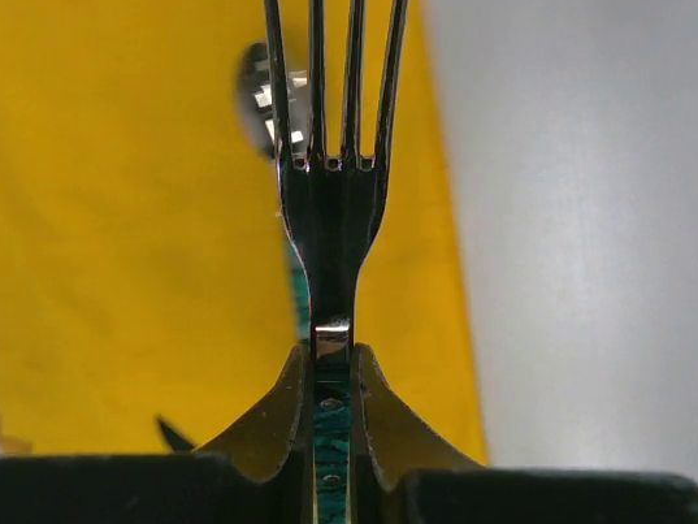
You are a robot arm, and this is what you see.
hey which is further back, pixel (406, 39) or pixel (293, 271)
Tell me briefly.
Pixel (293, 271) is deeper.
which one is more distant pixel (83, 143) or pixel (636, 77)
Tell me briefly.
Pixel (83, 143) is deeper.
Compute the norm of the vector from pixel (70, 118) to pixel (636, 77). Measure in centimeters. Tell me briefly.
Looks like 28.2 centimetres.
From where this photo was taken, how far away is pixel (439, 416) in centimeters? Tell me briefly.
Depth: 30.9 centimetres.
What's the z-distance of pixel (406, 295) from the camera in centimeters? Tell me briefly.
I'd estimate 28.3 centimetres.
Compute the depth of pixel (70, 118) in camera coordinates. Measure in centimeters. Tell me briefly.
Maybe 27.4 centimetres.
